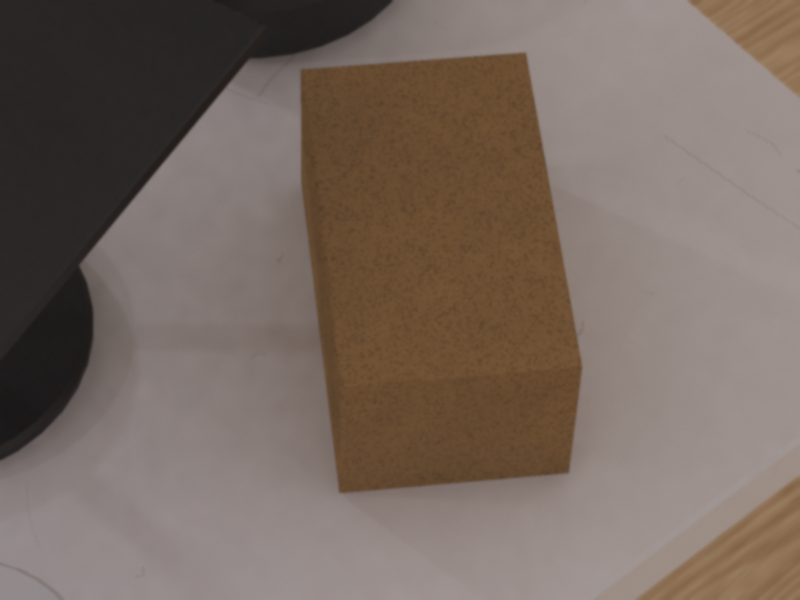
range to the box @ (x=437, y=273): 108 cm.
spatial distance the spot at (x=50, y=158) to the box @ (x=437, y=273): 14 cm.
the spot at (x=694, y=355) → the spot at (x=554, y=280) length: 9 cm.
